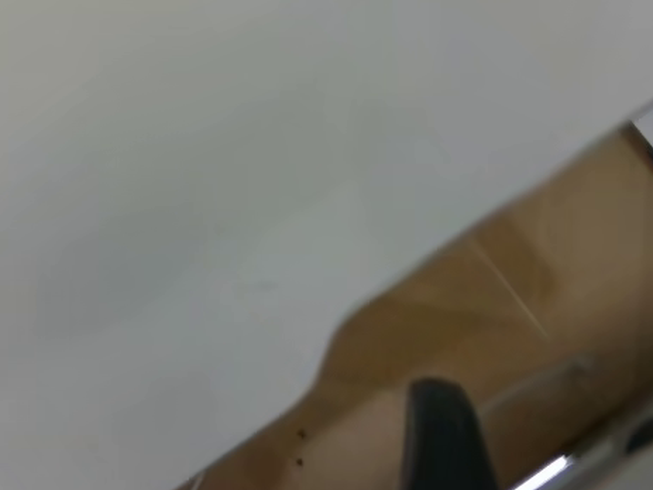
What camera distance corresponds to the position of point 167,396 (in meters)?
0.41

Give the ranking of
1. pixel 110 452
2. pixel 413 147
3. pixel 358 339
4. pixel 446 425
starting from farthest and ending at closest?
pixel 358 339, pixel 413 147, pixel 110 452, pixel 446 425

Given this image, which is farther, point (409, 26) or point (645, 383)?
point (645, 383)

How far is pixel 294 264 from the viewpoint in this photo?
427mm

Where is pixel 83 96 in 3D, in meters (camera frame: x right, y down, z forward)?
(-0.126, -0.077, 0.445)

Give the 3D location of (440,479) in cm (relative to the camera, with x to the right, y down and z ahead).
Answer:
(1.3, 2.6, 9.8)

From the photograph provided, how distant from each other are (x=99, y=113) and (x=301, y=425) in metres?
0.82

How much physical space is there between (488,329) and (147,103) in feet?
2.95

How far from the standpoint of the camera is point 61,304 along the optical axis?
0.42 m

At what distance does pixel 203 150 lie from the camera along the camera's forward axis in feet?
1.44

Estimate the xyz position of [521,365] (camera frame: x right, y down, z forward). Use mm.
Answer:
(276, 171, 1248)

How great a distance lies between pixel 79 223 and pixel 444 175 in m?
0.19

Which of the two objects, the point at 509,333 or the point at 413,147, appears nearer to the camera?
the point at 413,147

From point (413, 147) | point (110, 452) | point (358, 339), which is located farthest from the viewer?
point (358, 339)

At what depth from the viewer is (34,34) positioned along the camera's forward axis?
1.484 feet

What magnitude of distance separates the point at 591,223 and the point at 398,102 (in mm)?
930

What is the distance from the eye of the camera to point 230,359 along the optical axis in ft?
1.36

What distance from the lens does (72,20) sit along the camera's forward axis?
455 millimetres

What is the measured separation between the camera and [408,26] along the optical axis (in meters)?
0.46

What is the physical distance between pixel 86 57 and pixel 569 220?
988 millimetres

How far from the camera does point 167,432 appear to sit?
406 mm

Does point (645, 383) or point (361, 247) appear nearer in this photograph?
point (361, 247)

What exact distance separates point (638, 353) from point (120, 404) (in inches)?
39.83
